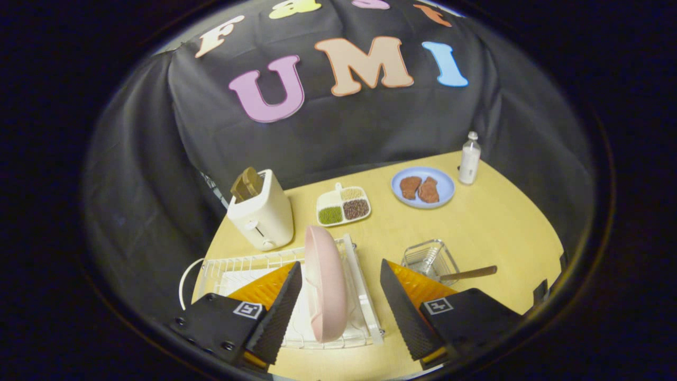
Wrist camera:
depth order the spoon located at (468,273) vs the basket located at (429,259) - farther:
basket
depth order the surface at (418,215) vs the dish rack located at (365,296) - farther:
surface at (418,215)
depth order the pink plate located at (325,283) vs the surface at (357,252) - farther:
surface at (357,252)
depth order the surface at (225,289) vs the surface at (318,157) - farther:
surface at (318,157)
